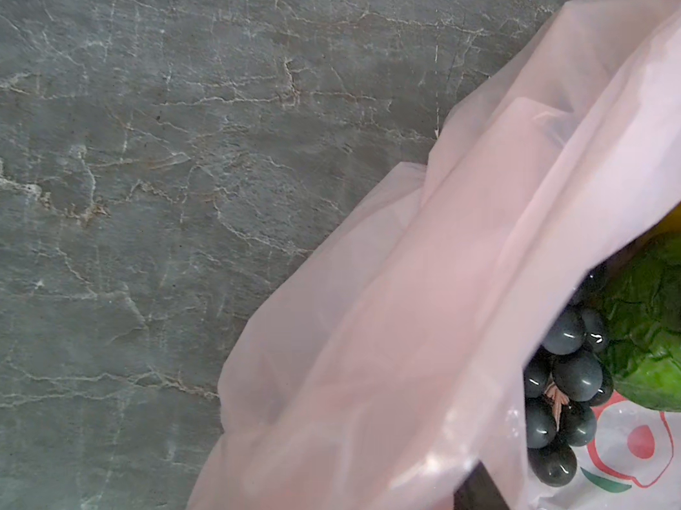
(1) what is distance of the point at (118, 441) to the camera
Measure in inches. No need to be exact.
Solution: I'd estimate 6 in.
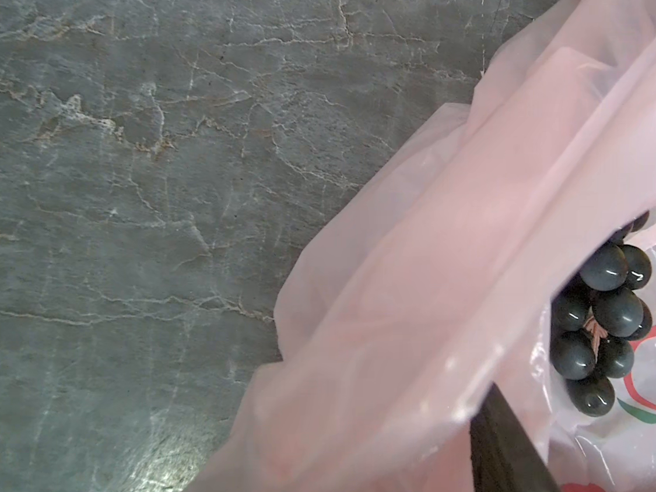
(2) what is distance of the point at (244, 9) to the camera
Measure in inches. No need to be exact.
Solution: I'd estimate 7 in.
